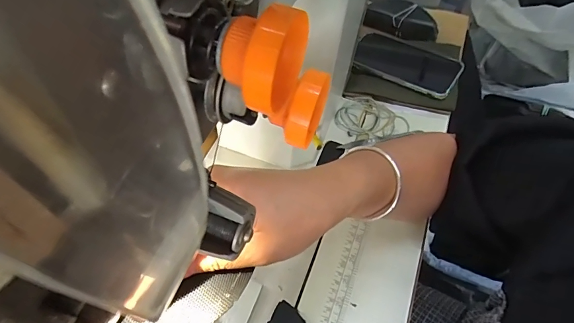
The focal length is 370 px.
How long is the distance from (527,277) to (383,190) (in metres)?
0.11

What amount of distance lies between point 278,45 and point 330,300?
36.7 centimetres

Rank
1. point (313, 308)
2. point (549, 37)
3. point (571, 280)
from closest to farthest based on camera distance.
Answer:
point (571, 280)
point (313, 308)
point (549, 37)

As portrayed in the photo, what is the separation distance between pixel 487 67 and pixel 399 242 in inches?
23.85

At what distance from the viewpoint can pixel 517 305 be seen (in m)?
0.26

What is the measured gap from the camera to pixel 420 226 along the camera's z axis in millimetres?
418

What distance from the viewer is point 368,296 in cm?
39.8

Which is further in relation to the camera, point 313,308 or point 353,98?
point 353,98

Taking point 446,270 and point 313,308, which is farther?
point 446,270

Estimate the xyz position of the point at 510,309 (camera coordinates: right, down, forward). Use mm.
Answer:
(155, 103, 259)

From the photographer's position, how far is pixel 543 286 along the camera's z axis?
242mm

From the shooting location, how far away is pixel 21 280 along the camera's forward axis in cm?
8.5

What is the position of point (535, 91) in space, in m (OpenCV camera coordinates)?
(0.510, -0.144, 0.766)

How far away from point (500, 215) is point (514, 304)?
73mm

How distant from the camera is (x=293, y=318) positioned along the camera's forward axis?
0.38m

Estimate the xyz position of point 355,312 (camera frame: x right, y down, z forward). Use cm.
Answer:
(7.2, 15.8, 39.0)

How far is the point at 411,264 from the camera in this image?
16.10 inches

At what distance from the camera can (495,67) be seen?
834 millimetres

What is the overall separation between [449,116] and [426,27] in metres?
0.16

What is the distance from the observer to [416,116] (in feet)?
1.76

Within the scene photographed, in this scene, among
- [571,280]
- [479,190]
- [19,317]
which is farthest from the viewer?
[479,190]

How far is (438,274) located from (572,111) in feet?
1.51

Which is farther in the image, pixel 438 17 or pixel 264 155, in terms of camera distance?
pixel 438 17
